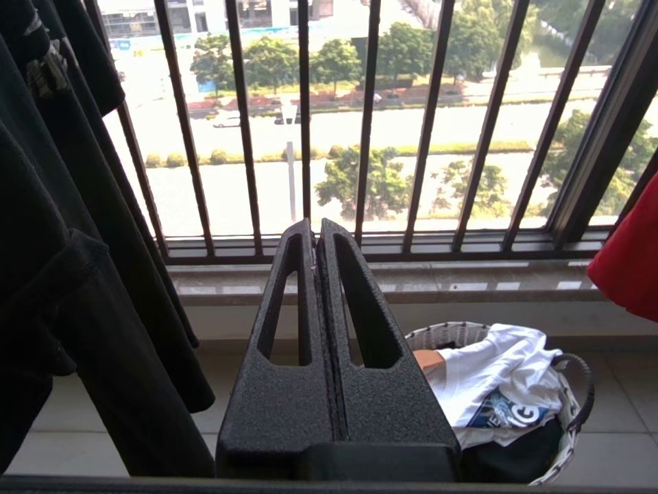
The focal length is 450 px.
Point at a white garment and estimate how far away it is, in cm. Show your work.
Position in the image: (495, 386)
Edges: (481, 341), (527, 431)
Size in the image = sqrt((527 - 481)^2 + (431 - 341)^2) = 101 px
True size: about 18.9 cm
Distance from the camera = focal length * true size / size in the image = 450 * 18.9 / 101 = 84.2 cm
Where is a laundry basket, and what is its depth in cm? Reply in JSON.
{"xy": [434, 337], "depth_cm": 101.0}
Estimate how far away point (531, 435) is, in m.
0.815
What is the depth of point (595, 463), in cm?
110.9
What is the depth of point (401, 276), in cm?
122.3
